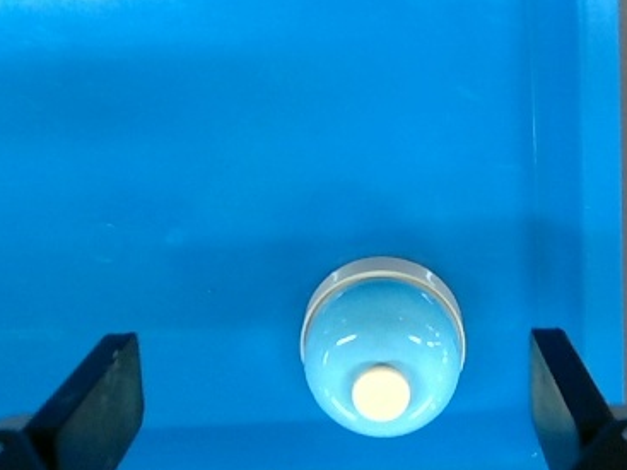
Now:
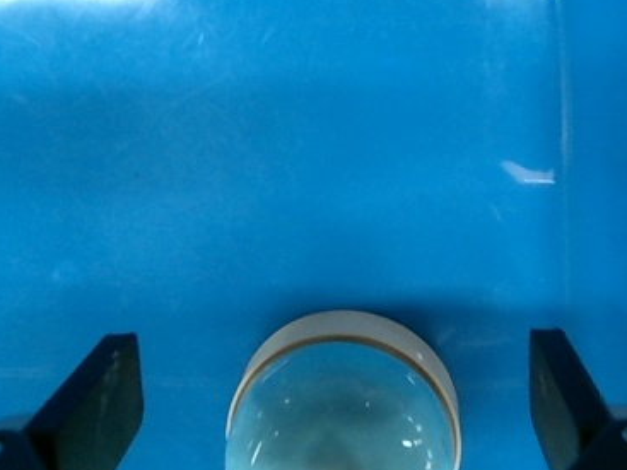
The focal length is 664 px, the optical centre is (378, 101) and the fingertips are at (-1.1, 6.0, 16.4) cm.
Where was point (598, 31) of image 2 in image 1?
[555, 43]
